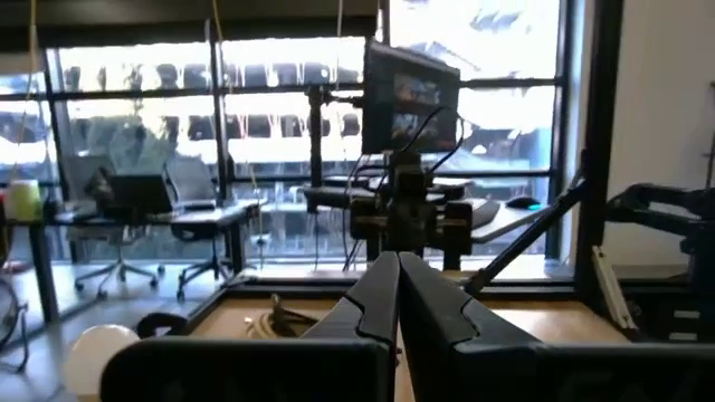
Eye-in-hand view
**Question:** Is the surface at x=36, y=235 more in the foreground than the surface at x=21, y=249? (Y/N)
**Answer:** Y

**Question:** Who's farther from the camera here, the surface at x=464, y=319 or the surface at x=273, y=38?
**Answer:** the surface at x=273, y=38

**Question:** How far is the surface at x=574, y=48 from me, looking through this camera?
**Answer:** 3.03 m

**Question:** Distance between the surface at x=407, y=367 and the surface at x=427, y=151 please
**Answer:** 1.03 m

